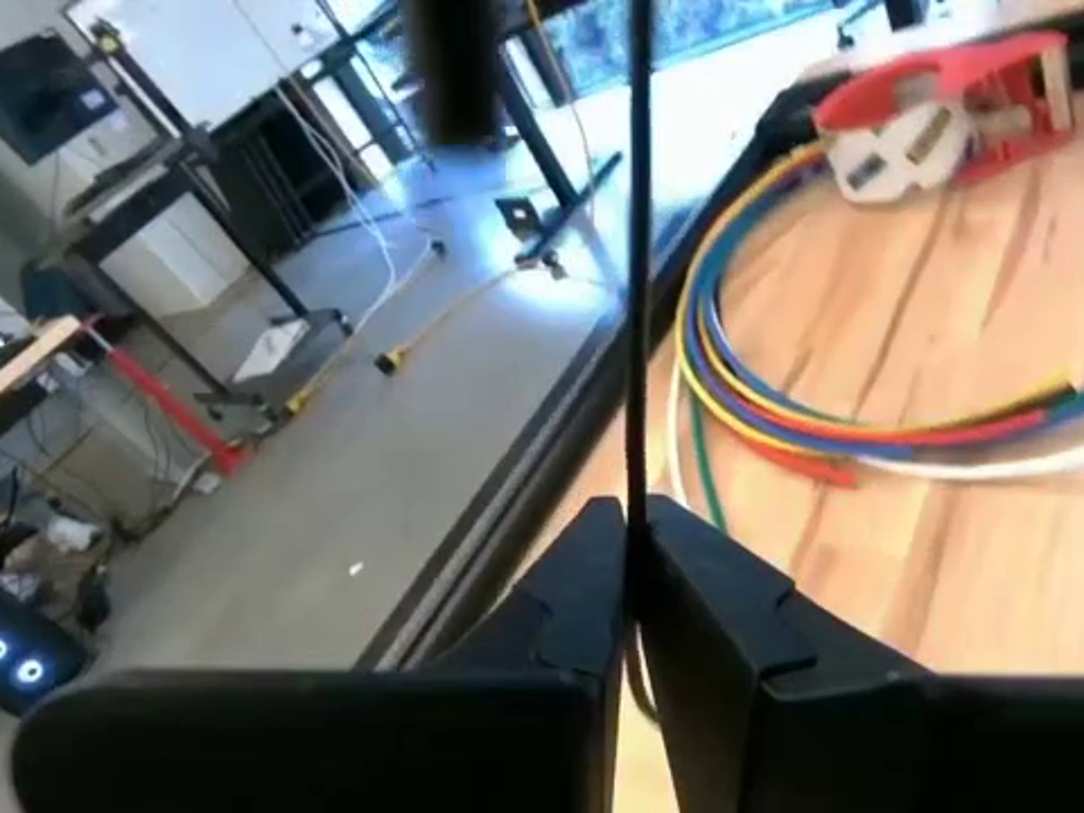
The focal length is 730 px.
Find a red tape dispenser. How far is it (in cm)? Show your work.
Position in the image: (956, 111)
Edge pixels: (933, 49), (964, 183)
Span in the image = √((964 − 933)² + (183 − 49)²) = 138 px
Actual span ≈ 8.2 cm
Distance = focal length × actual span / span in the image = 730 × 8.2 / 138 = 43.4 cm
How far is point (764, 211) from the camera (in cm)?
52.2
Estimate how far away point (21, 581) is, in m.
2.65
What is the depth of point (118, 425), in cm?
298.7
